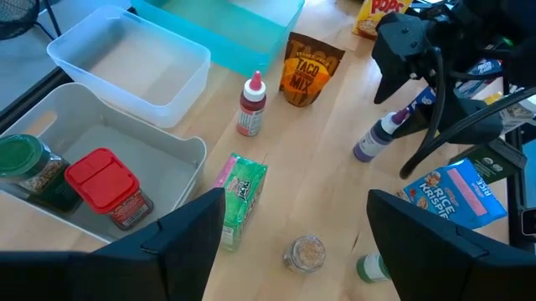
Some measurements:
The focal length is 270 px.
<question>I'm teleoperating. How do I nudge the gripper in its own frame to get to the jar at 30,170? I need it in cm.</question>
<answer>22.6cm left, 4.2cm down, 12.3cm forward.</answer>
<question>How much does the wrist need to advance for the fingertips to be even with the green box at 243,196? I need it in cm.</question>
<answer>12.1cm.</answer>
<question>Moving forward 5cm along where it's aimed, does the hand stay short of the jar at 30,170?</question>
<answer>Yes.</answer>
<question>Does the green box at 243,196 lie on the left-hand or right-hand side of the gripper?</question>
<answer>Left.</answer>
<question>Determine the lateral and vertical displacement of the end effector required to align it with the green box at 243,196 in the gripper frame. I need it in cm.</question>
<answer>3.5cm left, 6.6cm down.</answer>
